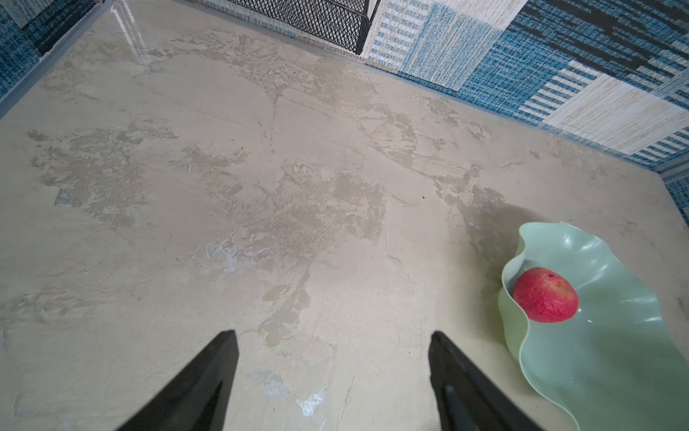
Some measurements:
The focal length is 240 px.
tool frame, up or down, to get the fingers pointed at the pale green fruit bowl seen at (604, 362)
down

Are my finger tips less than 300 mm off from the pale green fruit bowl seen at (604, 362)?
no

